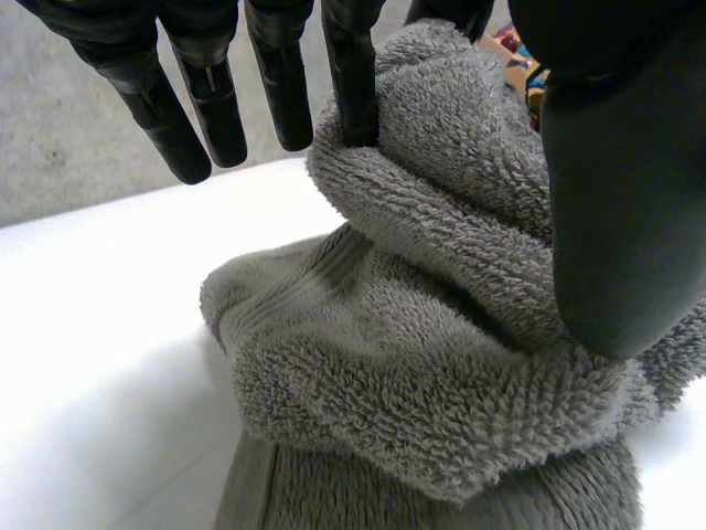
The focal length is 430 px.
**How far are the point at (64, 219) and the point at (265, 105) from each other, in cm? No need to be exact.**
Around 42 cm.

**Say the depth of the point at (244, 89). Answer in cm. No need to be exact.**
Depth: 79 cm.

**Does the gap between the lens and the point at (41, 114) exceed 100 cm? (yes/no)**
No

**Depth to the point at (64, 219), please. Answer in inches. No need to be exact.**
Close to 22 in.

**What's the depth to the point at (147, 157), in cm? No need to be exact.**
It's about 67 cm away.

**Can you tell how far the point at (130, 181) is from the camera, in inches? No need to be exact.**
Approximately 26 in.

